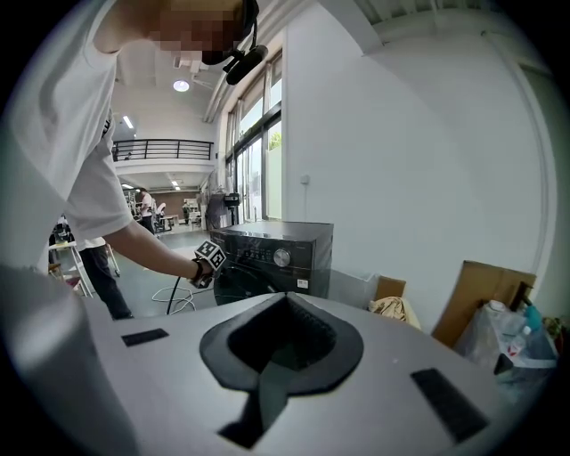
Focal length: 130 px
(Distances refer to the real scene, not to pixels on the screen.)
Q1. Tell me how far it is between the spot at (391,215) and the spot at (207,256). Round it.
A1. My estimate is 1.1 meters.

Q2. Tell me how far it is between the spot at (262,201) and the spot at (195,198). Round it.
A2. My estimate is 4.7 meters.

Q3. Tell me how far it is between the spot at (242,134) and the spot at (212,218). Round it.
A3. My estimate is 2.6 meters.

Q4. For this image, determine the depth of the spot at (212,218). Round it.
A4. Roughly 4.0 meters.

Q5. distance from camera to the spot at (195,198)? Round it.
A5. About 5.3 meters.

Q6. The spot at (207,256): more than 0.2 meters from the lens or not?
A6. Yep

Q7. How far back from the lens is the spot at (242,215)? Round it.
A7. Looks like 3.5 meters.

